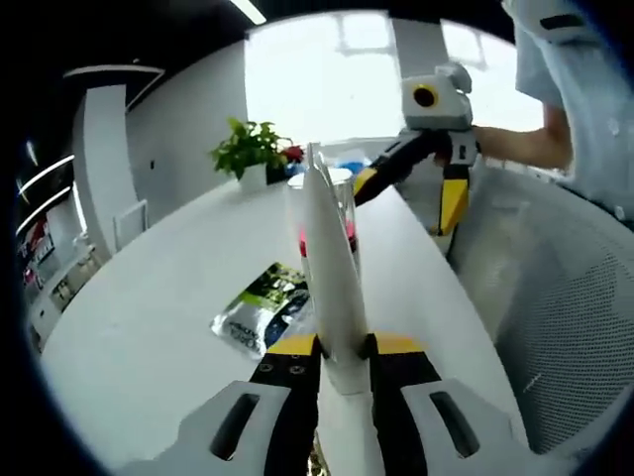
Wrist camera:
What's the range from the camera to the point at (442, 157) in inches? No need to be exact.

9

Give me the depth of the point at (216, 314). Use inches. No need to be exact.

10

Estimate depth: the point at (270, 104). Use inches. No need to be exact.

70

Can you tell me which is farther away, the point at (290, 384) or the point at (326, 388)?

point at (326, 388)

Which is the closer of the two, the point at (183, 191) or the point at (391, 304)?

point at (391, 304)

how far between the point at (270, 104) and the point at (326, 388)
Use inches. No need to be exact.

94

